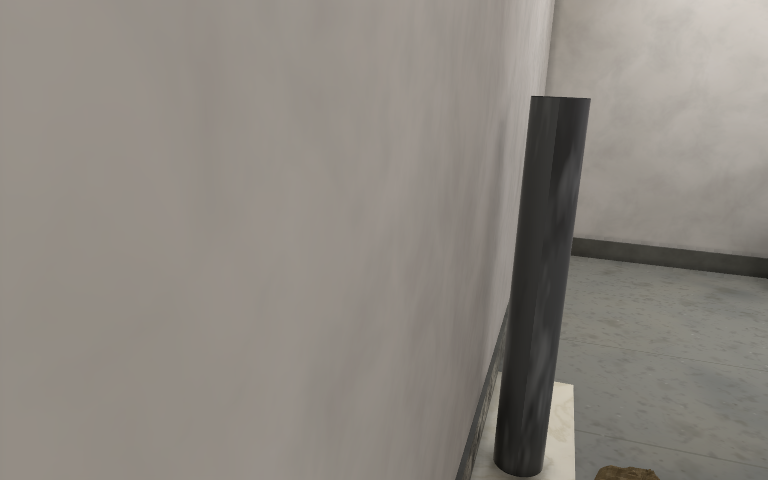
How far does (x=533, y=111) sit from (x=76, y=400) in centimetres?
103.4

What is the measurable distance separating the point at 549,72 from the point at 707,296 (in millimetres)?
1311

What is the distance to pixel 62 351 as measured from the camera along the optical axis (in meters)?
0.151

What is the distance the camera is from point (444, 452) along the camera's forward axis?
0.885 metres

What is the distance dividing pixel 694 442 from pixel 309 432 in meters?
1.393

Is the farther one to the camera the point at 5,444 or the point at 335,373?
the point at 335,373

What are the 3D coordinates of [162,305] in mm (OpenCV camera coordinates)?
(-73, 22, 189)

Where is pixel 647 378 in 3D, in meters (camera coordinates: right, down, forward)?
(0.795, 0.418, 1.716)

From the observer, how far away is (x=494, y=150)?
3.481 feet

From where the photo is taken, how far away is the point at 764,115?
2.669 metres

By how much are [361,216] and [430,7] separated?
219 mm

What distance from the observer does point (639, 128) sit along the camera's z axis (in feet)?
9.318

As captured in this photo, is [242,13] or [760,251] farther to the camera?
[760,251]

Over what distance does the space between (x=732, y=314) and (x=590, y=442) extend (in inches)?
51.10

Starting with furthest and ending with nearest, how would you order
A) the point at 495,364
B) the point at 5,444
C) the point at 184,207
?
the point at 495,364, the point at 184,207, the point at 5,444

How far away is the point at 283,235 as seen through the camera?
268 millimetres

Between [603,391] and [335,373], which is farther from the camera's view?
[603,391]

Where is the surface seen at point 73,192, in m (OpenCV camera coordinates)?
(-0.081, -0.012, 0.148)

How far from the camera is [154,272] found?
0.183m

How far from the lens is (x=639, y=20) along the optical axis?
2736 mm

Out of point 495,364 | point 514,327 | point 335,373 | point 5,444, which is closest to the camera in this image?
point 5,444

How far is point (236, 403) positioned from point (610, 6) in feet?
9.913

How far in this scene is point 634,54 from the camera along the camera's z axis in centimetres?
277.4
